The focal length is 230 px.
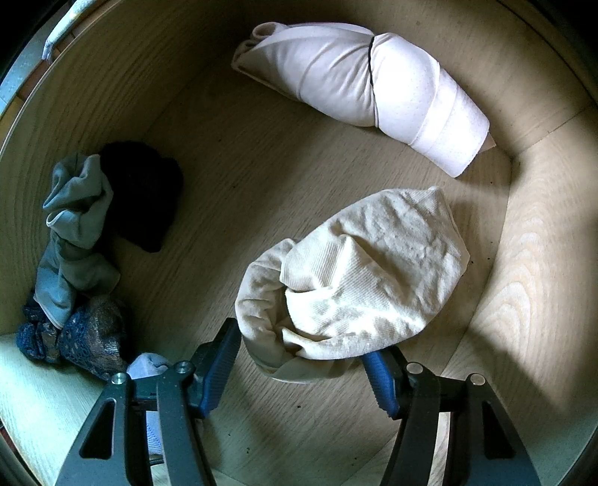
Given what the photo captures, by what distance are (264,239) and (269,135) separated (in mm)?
93

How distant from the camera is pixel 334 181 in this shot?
6.87 inches

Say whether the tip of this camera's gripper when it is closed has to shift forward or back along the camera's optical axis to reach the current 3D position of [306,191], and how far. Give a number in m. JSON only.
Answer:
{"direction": "forward", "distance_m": 0.045}

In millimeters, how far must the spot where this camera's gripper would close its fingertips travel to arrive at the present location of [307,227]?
72

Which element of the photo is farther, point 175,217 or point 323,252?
point 175,217

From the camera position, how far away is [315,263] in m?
0.091

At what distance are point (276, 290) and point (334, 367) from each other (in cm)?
5.2

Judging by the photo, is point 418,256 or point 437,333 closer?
point 418,256

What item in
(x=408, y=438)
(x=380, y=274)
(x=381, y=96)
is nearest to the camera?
(x=408, y=438)

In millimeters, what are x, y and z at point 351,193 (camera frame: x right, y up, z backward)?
(41, 50, -173)

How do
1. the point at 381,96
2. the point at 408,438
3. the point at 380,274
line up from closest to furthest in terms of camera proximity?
the point at 408,438 < the point at 380,274 < the point at 381,96

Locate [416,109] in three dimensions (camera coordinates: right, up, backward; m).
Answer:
(0.086, 0.107, -0.127)

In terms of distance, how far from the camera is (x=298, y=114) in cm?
18.2

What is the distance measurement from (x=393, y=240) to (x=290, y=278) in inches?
1.82

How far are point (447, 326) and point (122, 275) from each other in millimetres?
300

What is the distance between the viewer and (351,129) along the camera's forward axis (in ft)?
0.588

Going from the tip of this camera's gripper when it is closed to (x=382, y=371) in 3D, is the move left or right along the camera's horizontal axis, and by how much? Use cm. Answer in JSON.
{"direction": "right", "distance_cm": 3.2}

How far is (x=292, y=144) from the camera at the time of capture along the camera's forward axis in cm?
17.9

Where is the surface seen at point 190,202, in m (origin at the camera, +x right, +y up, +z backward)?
(-0.091, 0.046, -0.177)

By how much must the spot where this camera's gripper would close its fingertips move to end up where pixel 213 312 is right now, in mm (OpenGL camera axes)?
(-66, -7, -40)

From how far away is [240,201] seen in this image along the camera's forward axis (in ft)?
0.574

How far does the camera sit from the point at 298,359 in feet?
0.326

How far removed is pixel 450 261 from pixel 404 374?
55 mm

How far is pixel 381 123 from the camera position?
0.157 m

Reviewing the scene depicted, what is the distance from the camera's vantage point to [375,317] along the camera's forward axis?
0.086m

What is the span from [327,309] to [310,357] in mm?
25
